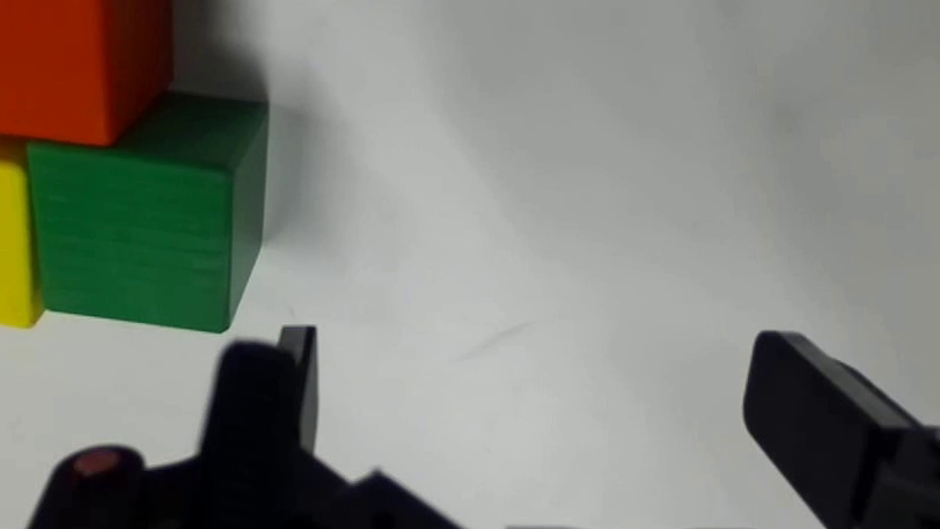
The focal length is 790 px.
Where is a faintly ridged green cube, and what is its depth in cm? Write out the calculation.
Location: (147, 204)
Edge pixels: (135, 320), (151, 108)
Apparent span = √((151 − 135)² + (320 − 108)²) = 213 px
Actual span ≈ 5.7 cm
Distance = focal length × actual span ÷ apparent span = 790 × 5.7 ÷ 213 = 21.1 cm
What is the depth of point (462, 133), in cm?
23.4
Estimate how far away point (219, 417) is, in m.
0.11
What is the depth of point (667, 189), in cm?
23.9
